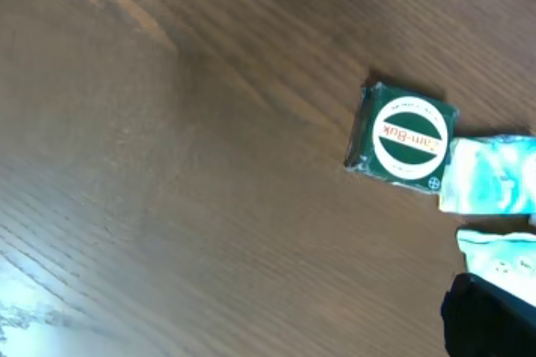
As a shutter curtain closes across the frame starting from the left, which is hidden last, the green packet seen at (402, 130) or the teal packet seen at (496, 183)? the teal packet
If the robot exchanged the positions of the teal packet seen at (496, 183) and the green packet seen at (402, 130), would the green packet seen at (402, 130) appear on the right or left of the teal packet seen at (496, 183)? right
